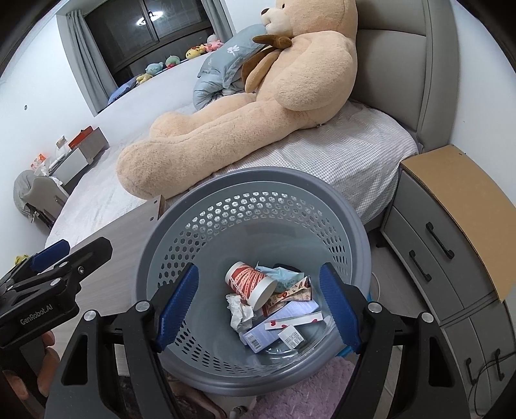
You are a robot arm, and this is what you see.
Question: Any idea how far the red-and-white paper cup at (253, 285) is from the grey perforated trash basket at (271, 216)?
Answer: 12.4 centimeters.

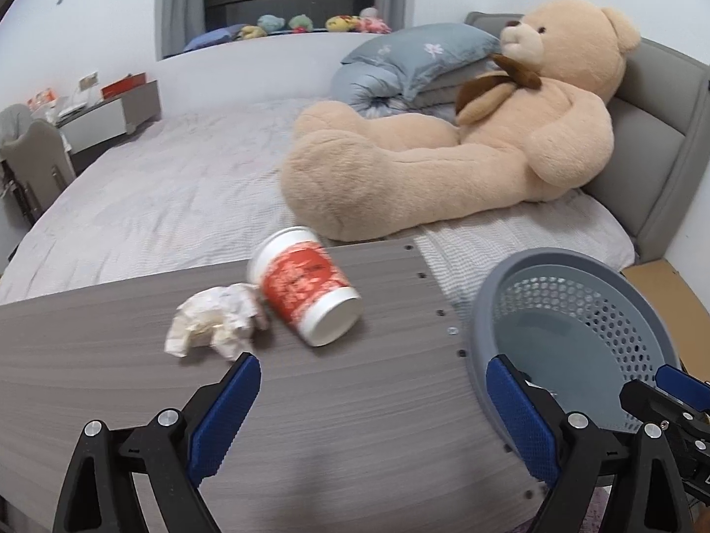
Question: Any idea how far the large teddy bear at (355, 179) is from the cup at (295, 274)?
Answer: 21.4 centimeters.

